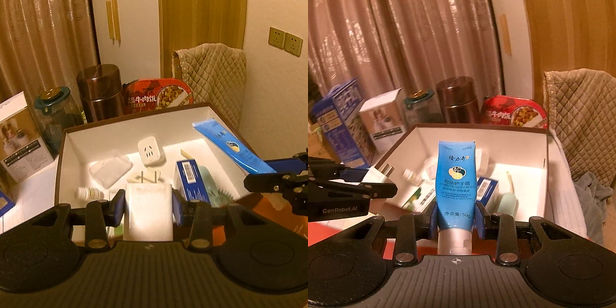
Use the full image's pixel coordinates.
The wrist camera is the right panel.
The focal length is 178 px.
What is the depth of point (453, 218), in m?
0.129
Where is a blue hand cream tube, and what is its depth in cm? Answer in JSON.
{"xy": [456, 180], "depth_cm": 15.5}
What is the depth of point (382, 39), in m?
1.026
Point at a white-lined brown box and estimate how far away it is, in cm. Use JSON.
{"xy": [528, 152], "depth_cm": 38.6}
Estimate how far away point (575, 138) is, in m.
0.504
